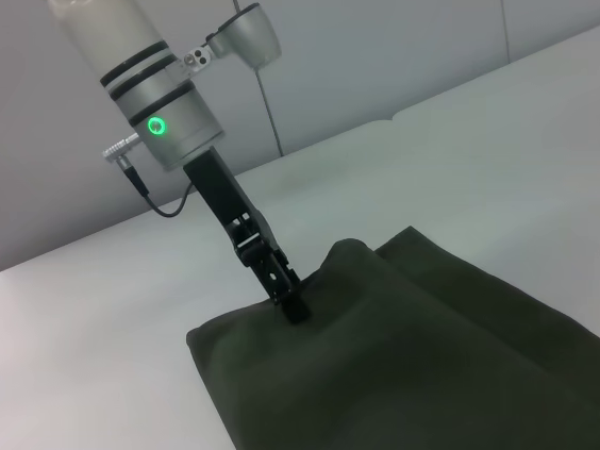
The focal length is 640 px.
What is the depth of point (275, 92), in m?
0.869
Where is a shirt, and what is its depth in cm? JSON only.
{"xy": [422, 364], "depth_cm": 44.9}
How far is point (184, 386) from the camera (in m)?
0.501
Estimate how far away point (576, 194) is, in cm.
60.4
